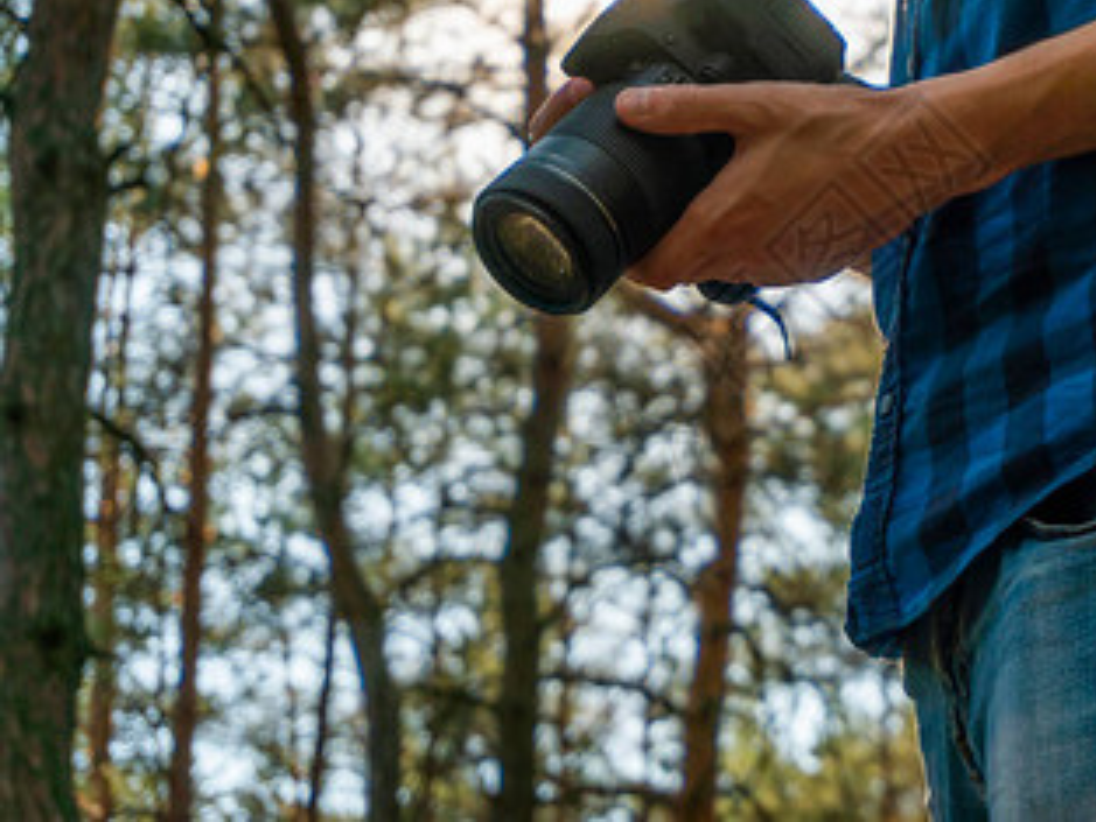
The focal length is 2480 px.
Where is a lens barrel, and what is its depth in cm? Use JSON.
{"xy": [590, 201], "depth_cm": 100.8}
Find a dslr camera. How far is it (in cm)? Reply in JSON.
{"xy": [625, 166], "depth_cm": 101.9}
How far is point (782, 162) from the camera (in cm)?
98.4
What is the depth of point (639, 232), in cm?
102.2
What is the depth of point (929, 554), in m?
0.98
